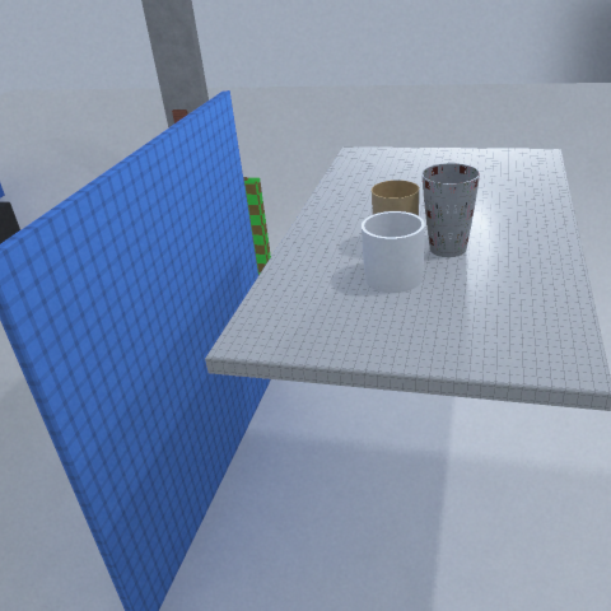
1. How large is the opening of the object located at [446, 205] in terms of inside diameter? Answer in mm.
91
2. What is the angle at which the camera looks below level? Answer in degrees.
32
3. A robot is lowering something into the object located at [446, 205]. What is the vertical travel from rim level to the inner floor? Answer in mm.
136
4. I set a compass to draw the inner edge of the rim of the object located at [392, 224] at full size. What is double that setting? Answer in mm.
90
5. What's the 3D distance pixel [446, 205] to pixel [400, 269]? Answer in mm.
141
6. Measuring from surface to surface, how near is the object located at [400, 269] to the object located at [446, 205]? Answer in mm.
28
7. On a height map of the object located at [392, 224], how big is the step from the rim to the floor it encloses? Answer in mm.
89
